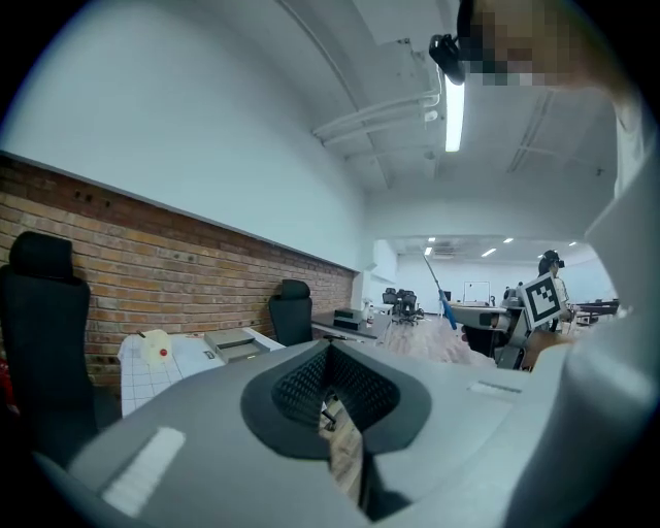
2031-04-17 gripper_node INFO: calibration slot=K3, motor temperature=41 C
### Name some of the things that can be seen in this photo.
Chairs, desks, a brick wall, ceiling lights, people, a black-and-white square marker

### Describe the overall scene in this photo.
This is a wide fisheye view of a large indoor workspace with white upper walls, a brick lower wall and ceiling lights. Part of a pale device with a dark, textured opening fills the foreground, with desks and seating beyond it. A person with a blurred face leans in at the upper right, and another person stands farther back.

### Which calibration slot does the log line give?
K3

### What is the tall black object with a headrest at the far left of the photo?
An office chair

### Depth reading at pixel (324,174)?
The depth is 166.1 cm.

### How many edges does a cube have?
12

